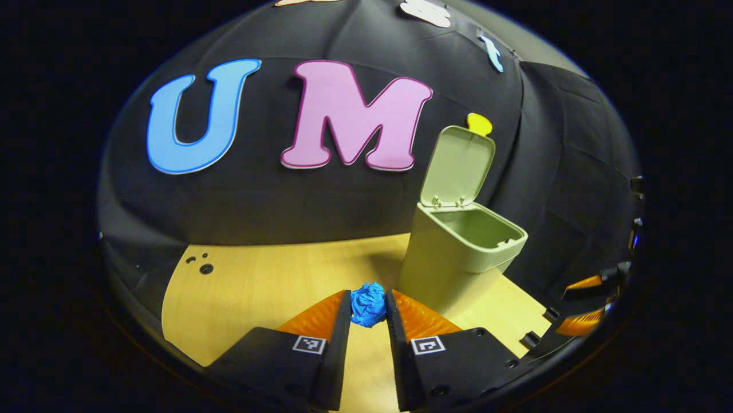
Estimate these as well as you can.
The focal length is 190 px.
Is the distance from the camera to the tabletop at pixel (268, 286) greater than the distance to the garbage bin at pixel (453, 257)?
Yes.

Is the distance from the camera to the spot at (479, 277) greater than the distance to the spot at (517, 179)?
No.

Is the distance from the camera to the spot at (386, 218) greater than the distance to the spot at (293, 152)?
Yes.

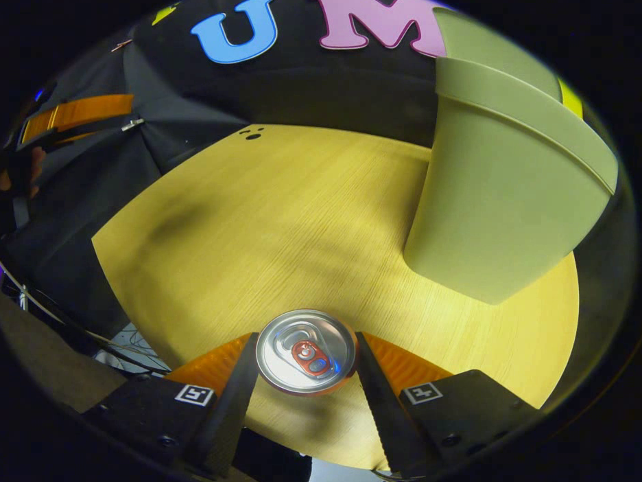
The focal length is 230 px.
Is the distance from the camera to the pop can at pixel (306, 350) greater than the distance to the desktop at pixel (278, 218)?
No.

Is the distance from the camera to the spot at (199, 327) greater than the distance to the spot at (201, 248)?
No.

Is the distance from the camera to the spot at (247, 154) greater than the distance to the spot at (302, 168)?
Yes.

